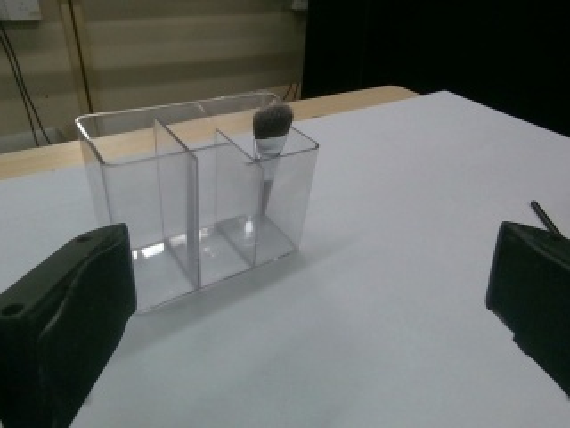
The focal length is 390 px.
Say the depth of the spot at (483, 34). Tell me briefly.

About 108.5 centimeters from the camera.

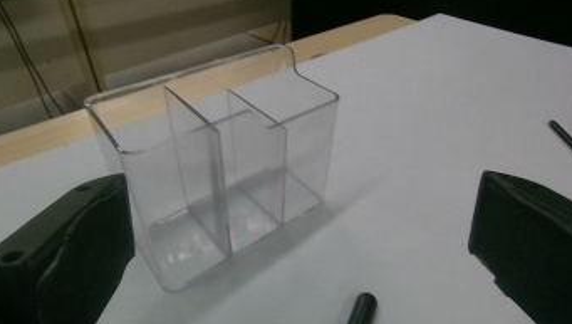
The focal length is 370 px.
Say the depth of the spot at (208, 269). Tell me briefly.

About 21.5 centimeters from the camera.

